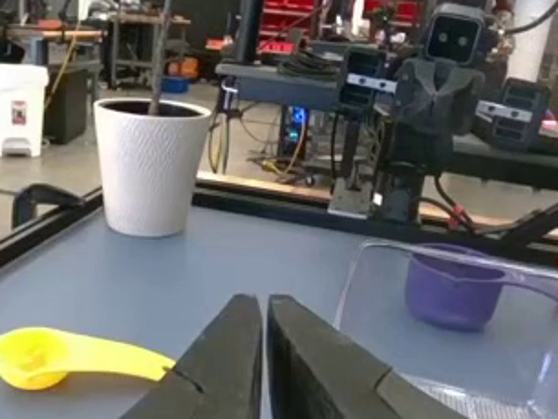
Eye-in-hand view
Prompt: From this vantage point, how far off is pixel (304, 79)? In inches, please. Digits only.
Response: 46.4

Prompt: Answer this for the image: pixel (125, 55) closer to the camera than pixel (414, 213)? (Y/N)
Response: N

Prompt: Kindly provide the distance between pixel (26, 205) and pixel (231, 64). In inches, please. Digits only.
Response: 26.7

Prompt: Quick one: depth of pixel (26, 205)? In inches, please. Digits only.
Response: 26.1

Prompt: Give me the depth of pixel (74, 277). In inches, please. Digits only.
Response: 21.2

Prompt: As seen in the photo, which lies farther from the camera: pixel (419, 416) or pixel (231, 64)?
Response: pixel (231, 64)

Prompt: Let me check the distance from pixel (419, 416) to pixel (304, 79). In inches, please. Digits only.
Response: 45.2

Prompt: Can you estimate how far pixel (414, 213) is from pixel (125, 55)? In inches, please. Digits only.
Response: 214.6

